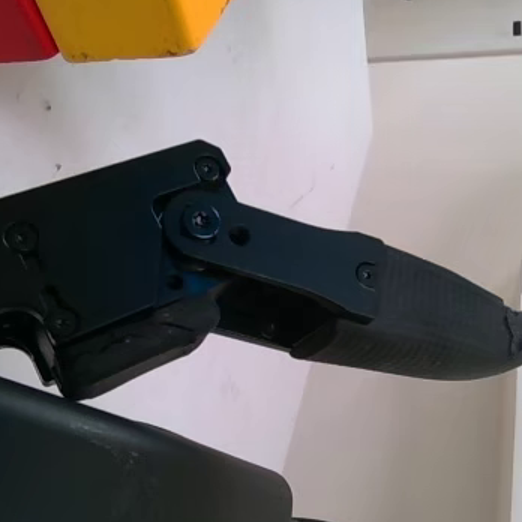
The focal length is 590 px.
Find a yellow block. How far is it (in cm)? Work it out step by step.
Pixel: (102, 15)
Edge pixels: (44, 16), (218, 16)
Size in the image = 218 - 44 = 174 px
Real size ~ 5.1 cm
Distance = focal length * real size / size in the image = 590 * 5.1 / 174 = 17.3 cm
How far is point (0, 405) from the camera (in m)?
0.061
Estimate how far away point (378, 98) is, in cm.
120.0
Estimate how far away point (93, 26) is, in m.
0.168
